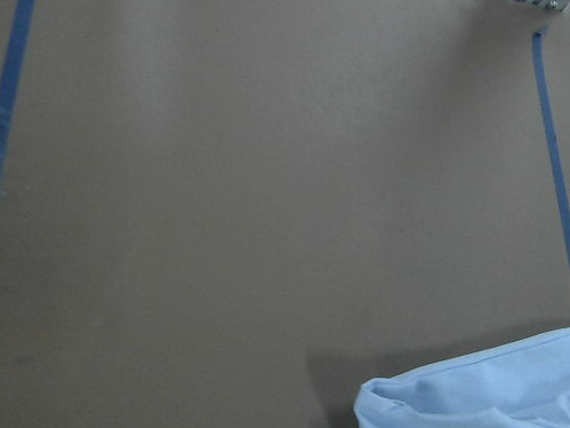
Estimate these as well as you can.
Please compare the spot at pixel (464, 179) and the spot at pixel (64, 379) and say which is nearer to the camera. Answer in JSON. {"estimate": "spot at pixel (64, 379)"}
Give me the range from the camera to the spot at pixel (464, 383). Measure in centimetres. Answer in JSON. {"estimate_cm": 33.4}
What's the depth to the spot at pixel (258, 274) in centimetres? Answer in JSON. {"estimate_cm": 32.3}
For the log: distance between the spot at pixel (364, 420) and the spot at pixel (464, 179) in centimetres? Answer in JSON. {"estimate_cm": 19.0}
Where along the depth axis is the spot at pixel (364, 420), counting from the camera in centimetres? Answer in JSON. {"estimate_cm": 30.3}
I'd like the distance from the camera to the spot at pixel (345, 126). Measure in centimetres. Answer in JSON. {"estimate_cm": 37.6}
